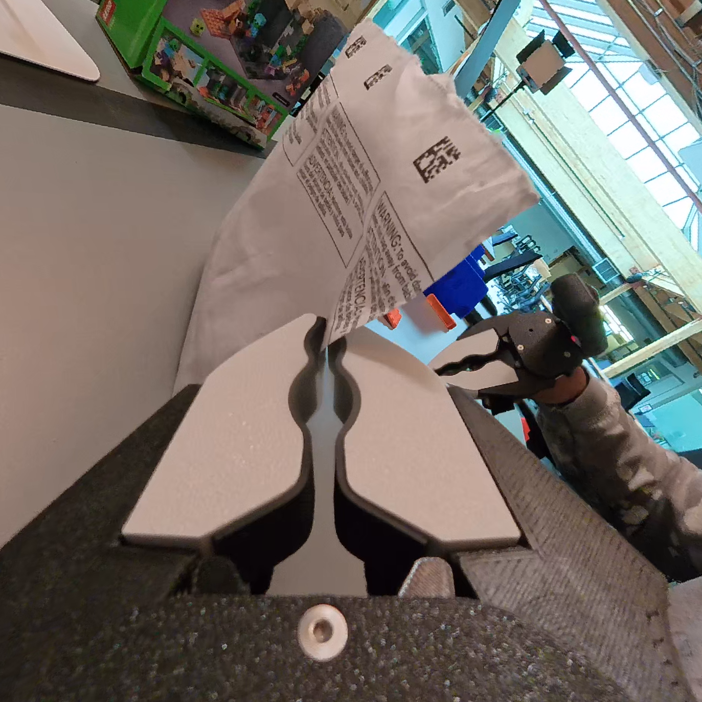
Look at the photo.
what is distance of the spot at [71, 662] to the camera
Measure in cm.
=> I'd estimate 4.5 centimeters.
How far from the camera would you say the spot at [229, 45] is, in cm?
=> The spot at [229, 45] sits about 40.2 centimeters away.
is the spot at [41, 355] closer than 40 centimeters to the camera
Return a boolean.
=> true
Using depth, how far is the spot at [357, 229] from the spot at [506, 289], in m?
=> Around 5.215 meters.
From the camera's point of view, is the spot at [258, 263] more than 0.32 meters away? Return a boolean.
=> false
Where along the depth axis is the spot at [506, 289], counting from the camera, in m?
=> The depth is 4.956 meters.
